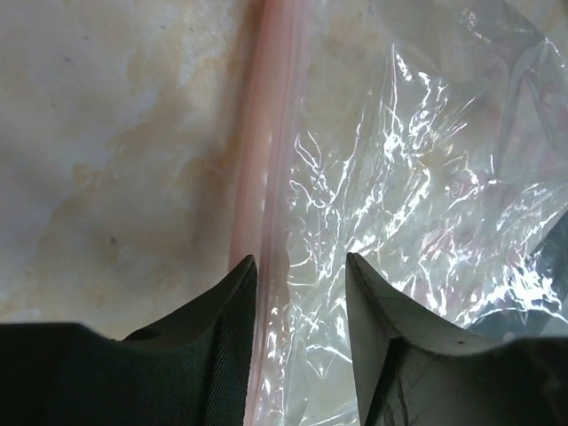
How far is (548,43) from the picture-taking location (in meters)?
0.256

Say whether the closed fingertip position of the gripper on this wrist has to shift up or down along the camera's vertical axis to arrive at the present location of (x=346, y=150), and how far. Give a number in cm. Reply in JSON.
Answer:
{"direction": "up", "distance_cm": 4.9}

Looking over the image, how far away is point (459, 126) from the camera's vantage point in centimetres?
22.8

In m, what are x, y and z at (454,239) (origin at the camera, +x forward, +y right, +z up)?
(0.260, 0.119, -0.018)

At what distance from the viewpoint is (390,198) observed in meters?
0.212

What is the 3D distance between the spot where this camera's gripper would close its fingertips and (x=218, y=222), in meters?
0.039

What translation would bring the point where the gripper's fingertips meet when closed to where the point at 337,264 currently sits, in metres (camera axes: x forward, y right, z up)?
(0.053, 0.021, -0.008)

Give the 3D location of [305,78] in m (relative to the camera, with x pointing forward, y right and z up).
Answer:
(0.160, 0.009, 0.056)

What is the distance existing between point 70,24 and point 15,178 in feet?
0.158

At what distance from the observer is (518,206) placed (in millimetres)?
297

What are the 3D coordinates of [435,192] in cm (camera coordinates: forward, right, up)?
(23.2, 9.4, 1.3)

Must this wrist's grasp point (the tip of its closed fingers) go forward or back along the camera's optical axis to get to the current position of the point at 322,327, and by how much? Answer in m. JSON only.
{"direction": "forward", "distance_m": 0.061}

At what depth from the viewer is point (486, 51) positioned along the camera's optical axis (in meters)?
0.221

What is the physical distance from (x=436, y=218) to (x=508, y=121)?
0.089 m

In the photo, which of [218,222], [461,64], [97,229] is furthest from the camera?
[461,64]

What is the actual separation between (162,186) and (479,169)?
210 mm

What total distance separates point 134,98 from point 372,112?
10.9 cm

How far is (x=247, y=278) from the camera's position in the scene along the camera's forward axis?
12.1 centimetres

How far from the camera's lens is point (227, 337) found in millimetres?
86

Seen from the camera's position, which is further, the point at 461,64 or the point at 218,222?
the point at 461,64

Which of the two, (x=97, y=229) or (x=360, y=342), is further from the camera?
(x=97, y=229)

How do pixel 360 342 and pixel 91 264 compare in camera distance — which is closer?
pixel 360 342

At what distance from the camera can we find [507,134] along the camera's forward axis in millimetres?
259

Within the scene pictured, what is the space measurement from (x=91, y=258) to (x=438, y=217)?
19.9 centimetres

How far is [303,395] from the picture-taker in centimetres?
21.8

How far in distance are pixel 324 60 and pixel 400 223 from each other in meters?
0.107

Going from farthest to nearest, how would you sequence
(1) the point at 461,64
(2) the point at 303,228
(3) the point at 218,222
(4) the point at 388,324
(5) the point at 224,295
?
1. (1) the point at 461,64
2. (2) the point at 303,228
3. (3) the point at 218,222
4. (5) the point at 224,295
5. (4) the point at 388,324
